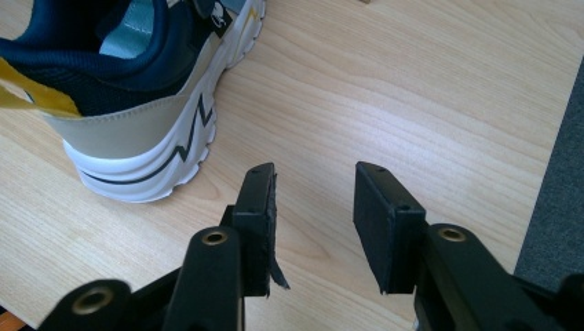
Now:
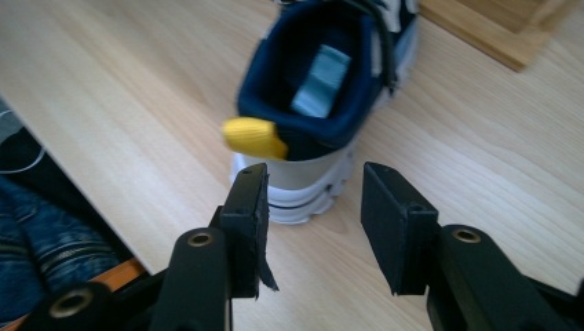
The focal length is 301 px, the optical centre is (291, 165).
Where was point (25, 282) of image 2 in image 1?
out of view
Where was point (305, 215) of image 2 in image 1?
[165, 188]
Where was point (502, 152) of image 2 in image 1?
[365, 81]
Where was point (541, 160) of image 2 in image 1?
[402, 81]
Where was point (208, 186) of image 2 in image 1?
[58, 184]
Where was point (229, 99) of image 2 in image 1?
hidden
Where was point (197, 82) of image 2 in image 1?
hidden
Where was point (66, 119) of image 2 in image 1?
out of view
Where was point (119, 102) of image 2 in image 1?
out of view
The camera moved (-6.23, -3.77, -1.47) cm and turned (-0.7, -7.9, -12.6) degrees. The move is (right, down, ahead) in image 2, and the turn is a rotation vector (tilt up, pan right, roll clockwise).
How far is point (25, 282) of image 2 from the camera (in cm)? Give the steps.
Same point in image 1: out of view, so can't triangulate
Depth by eye: about 23.1 cm
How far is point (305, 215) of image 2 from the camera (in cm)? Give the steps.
Same point in image 1: (165, 188)
Lens distortion: small
Without the rotation = (165, 188) rotated by (0.7, 7.9, 12.6) degrees = (210, 161)
Parallax in x = 210 - 305 = -95 px
Pixels from centre = 210 - 291 = -81 px
Depth = (focal length * move right - pixels from centre * move ahead) / parallax = (301 * (-6.23) - (-81) * (-1.47)) / (-95) = (-1875.23 - 119.07) / (-95) = -1994.3 / (-95) = 21.0 cm
